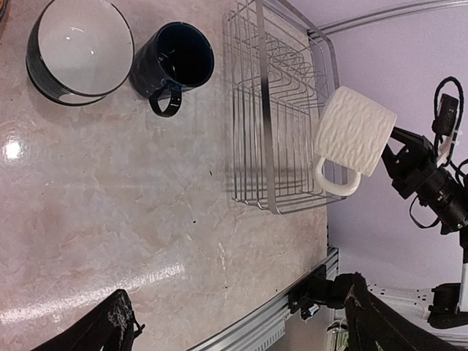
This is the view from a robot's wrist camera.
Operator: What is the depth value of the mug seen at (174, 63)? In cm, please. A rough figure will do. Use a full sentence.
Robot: In this image, the depth of the mug seen at (174, 63) is roughly 35 cm.
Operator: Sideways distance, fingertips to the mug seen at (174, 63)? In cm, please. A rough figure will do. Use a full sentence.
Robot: I need to move sideways to line up with the mug seen at (174, 63), and the move is 9 cm to the left.
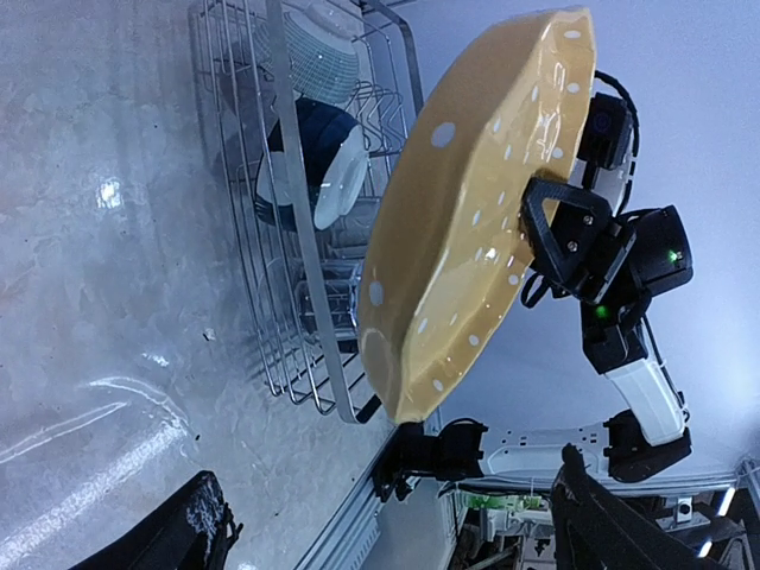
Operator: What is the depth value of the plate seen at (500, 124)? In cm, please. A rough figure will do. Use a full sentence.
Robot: In this image, the depth of the plate seen at (500, 124) is roughly 9 cm.
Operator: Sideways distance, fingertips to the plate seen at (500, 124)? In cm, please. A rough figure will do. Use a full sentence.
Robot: I need to move sideways to line up with the plate seen at (500, 124), and the move is 3 cm to the right.
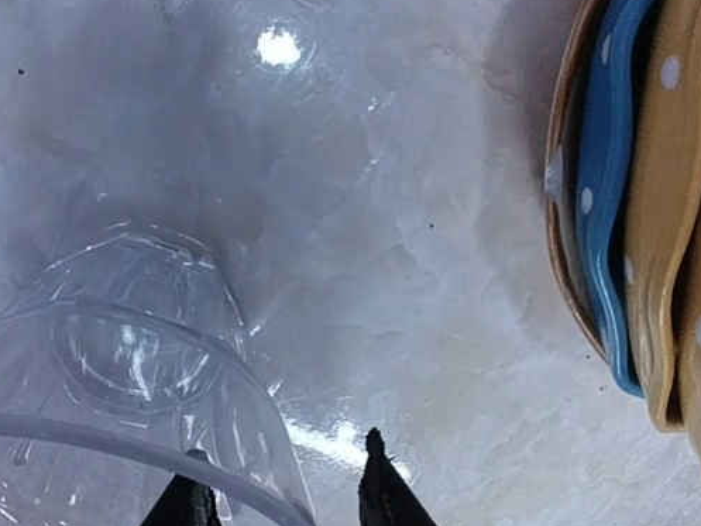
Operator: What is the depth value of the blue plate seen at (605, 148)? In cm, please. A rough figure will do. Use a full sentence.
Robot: In this image, the depth of the blue plate is roughly 10 cm.
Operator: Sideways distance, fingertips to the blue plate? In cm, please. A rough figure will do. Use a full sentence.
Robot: I need to move sideways to line up with the blue plate, and the move is 7 cm to the right.
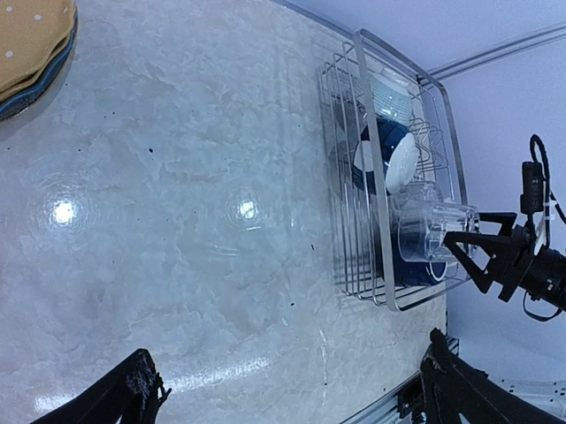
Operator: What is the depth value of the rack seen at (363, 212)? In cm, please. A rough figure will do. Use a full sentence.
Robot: In this image, the depth of the rack is roughly 51 cm.
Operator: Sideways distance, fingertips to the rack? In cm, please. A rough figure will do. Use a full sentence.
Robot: I need to move sideways to line up with the rack, and the move is 13 cm to the right.
